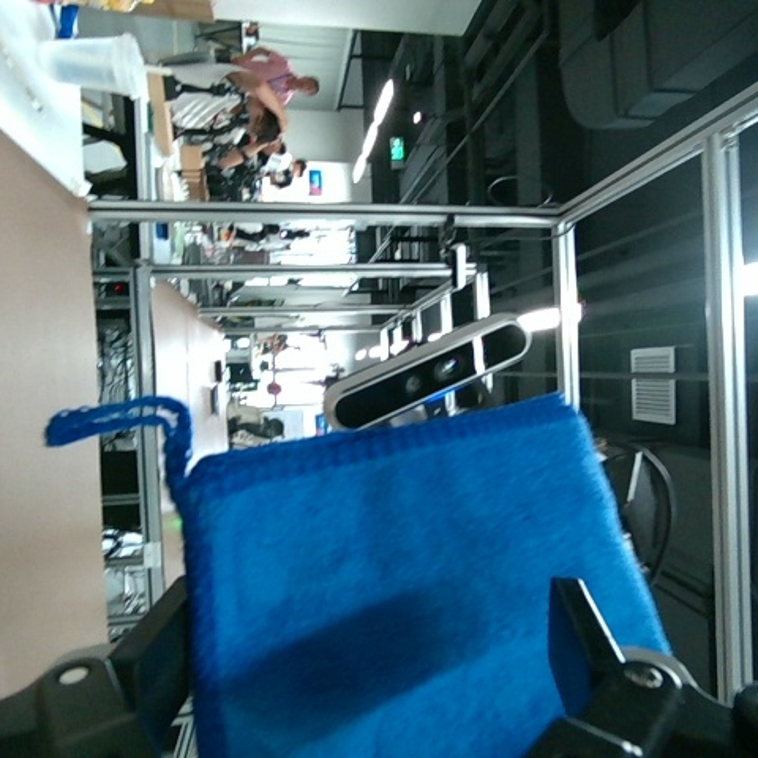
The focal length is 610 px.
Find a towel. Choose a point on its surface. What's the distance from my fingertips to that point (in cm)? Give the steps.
Where the fingertips would meet: at (380, 617), depth ≈ 16.4 cm
Towel: at (370, 569), depth ≈ 15.4 cm
Forward = object depth − fingertip depth = 15.4 − 16.4 = -1.0 cm
Right of the fingertips ≈ -0.2 cm
Down from the fingertips ≈ -1.6 cm
Straight-line distance = √(forward² + right² + down²) = √((-1.0)² + (-0.2)² + (-1.6)²) = 1.9 cm
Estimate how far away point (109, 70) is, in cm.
116.6
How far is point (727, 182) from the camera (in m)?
1.08
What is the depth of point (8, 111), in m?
0.97
